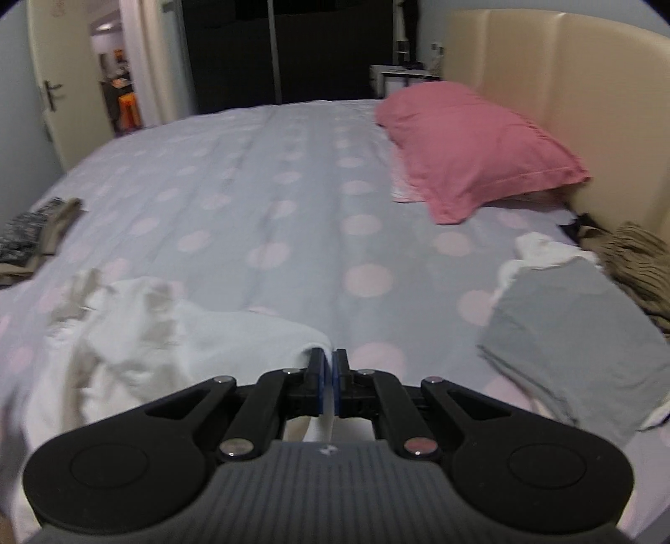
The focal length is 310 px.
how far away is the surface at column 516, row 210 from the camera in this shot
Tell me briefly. 63.0 cm.
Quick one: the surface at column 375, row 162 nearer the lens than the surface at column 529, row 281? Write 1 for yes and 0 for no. 0
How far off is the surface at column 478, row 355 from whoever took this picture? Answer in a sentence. I'd say 38.3 cm.
